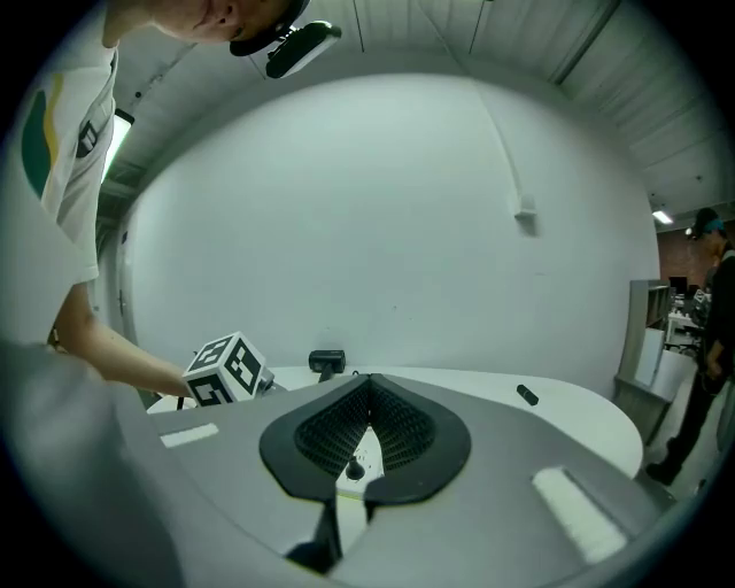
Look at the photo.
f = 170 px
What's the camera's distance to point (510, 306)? 21.6 in
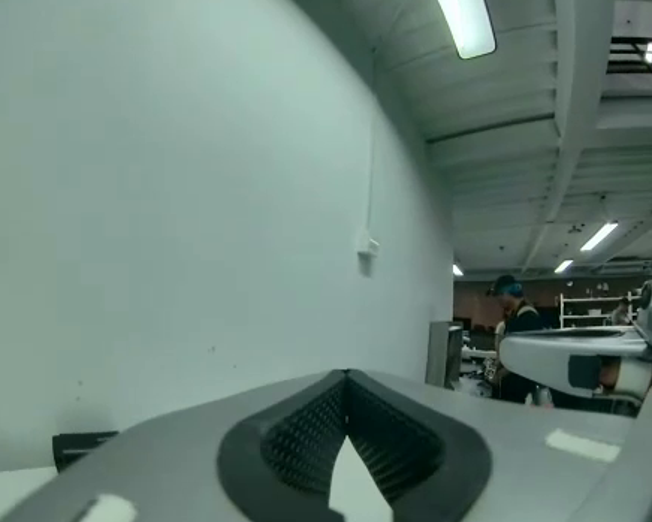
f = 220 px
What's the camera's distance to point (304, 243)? 25.1 in
